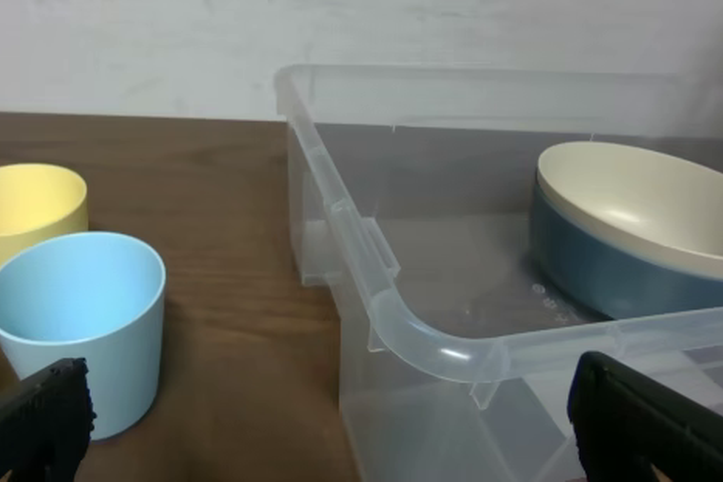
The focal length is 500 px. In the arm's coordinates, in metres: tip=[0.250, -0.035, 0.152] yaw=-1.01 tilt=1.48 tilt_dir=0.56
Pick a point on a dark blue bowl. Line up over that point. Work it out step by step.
Dark blue bowl: pixel (618, 282)
Going straight down, the gripper lands: below the image
Offset right in the image ≈ 0.216 m
Offset up in the image ≈ 0.199 m
Image right, in the arm's axes = (cos(yaw), sin(yaw)) = (cos(-1.01), sin(-1.01)) = (0.532, -0.847)
Image up, in the arm's axes = (-sin(yaw), cos(yaw)) = (0.847, 0.532)
Move = offset right · image right + offset up · image up = 0.216 · (0.532, -0.847) + 0.199 · (0.847, 0.532) = (0.283, -0.077) m
Goal = tip + move = (0.250, -0.035) + (0.283, -0.077) = (0.533, -0.112) m
Length of the move = √(0.283² + (-0.077)²) = 0.293 m
Already lined up (within 0.02 m)? 0.293 ≥ 0.02, so no
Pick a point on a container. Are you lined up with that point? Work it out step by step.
Container: pixel (418, 141)
Going straight down, the gripper lands: below the image
Offset right in the image ≈ 0.089 m
Offset up in the image ≈ 0.318 m
Image right, in the arm's axes = (cos(yaw), sin(yaw)) = (cos(-1.01), sin(-1.01)) = (0.532, -0.847)
Image up, in the arm's axes = (-sin(yaw), cos(yaw)) = (0.847, 0.532)
Move = offset right · image right + offset up · image up = 0.089 · (0.532, -0.847) + 0.318 · (0.847, 0.532) = (0.317, 0.094) m
Goal = tip + move = (0.250, -0.035) + (0.317, 0.094) = (0.567, 0.059) m
Length of the move = √(0.317² + 0.094²) = 0.331 m
Lined up (within 0.02 m)? 0.331 ≥ 0.02, so no
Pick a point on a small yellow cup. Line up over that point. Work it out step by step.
Small yellow cup: pixel (13, 205)
Going straight down, the gripper lands: below the image
Offset right in the image ≈ -0.183 m
Offset up in the image ≈ 0.202 m
Image right, in the arm's axes = (cos(yaw), sin(yaw)) = (cos(-1.01), sin(-1.01)) = (0.532, -0.847)
Image up, in the arm's axes = (-sin(yaw), cos(yaw)) = (0.847, 0.532)
Move = offset right · image right + offset up · image up = -0.183 · (0.532, -0.847) + 0.202 · (0.847, 0.532) = (0.074, 0.262) m
Goal = tip + move = (0.250, -0.035) + (0.074, 0.262) = (0.324, 0.227) m
Length of the move = √(0.074² + 0.262²) = 0.272 m
Already lined up (within 0.02 m)? 0.272 ≥ 0.02, so no
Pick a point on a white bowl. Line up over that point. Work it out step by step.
White bowl: pixel (660, 205)
Going straight down, the gripper lands: below the image
Offset right in the image ≈ 0.294 m
Offset up in the image ≈ 0.292 m
Image right, in the arm's axes = (cos(yaw), sin(yaw)) = (cos(-1.01), sin(-1.01)) = (0.532, -0.847)
Image up, in the arm's axes = (-sin(yaw), cos(yaw)) = (0.847, 0.532)
Move = offset right · image right + offset up · image up = 0.294 · (0.532, -0.847) + 0.292 · (0.847, 0.532) = (0.404, -0.094) m
Goal = tip + move = (0.250, -0.035) + (0.404, -0.094) = (0.654, -0.129) m
Length of the move = √(0.404² + (-0.094)²) = 0.415 m
Already lined up (within 0.02 m)? 0.415 ≥ 0.02, so no
